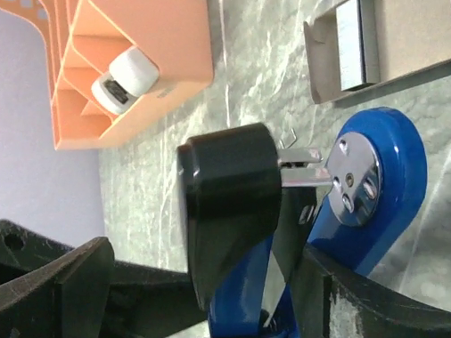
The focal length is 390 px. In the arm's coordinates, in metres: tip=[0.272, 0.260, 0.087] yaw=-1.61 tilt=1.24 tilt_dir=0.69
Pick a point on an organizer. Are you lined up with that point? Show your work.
Organizer: pixel (90, 23)
Going straight down, the gripper lands at: (349, 234)
Error right in the picture ≈ -0.185 m
Error up in the picture ≈ 0.144 m
Picture right, in the arm's axes = (cos(yaw), sin(yaw)) = (cos(-1.61), sin(-1.61)) = (-0.039, -0.999)
Picture up, in the arm's axes = (-sin(yaw), cos(yaw)) = (0.999, -0.039)
Move = error right × picture right + error up × picture up = -0.185 × (-0.039, -0.999) + 0.144 × (0.999, -0.039) = (0.151, 0.179) m
Goal = tip + move = (0.272, 0.260) + (0.151, 0.179) = (0.423, 0.439) m
Distance to move = √(0.151² + 0.179²) = 0.234 m
Lined up (within 0.02 m)? 0.234 ≥ 0.02, so no
